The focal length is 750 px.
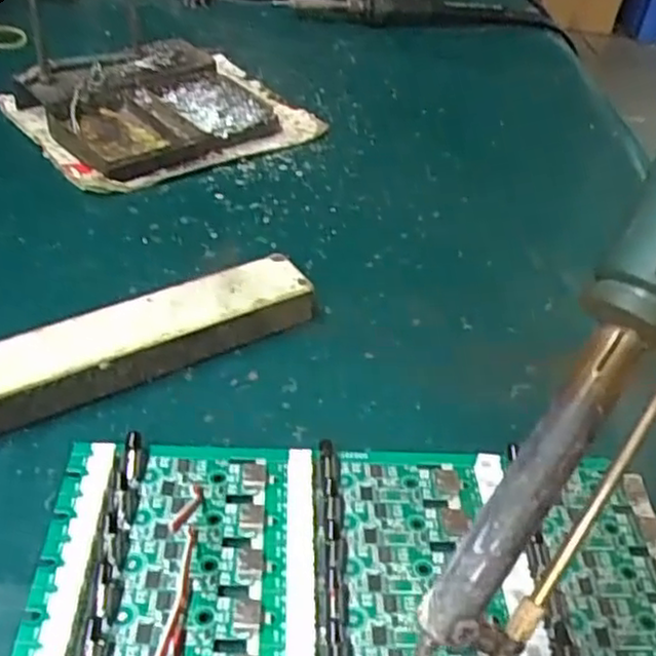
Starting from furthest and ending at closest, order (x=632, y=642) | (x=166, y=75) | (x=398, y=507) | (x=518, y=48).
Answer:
(x=518, y=48), (x=166, y=75), (x=398, y=507), (x=632, y=642)

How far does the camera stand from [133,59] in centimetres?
42.8

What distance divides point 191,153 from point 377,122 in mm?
128

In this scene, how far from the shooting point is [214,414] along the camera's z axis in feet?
0.880

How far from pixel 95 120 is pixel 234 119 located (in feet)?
0.244

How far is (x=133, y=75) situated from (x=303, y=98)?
0.362ft

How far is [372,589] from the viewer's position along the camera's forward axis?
21.6cm

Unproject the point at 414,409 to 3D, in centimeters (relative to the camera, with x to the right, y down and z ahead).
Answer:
(3.2, 3.0, 27.9)

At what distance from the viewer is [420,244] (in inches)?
14.28

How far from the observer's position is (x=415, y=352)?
0.306 meters

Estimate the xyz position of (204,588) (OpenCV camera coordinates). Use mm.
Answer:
(-35, 74, 212)

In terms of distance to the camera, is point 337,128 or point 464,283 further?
point 337,128

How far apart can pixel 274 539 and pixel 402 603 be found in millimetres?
43

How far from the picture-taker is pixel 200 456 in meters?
0.249

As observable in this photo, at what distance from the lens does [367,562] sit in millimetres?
223

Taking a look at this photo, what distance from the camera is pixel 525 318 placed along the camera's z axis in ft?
1.058

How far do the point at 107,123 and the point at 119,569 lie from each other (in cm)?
26.8

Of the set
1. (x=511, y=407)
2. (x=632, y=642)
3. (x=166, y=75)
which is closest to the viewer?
(x=632, y=642)

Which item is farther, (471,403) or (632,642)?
(471,403)

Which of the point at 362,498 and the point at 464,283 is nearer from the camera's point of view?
the point at 362,498

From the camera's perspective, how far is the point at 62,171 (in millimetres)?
380

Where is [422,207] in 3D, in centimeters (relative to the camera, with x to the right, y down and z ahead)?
(4.9, -6.2, 38.7)

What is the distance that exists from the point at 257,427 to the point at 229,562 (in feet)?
0.188
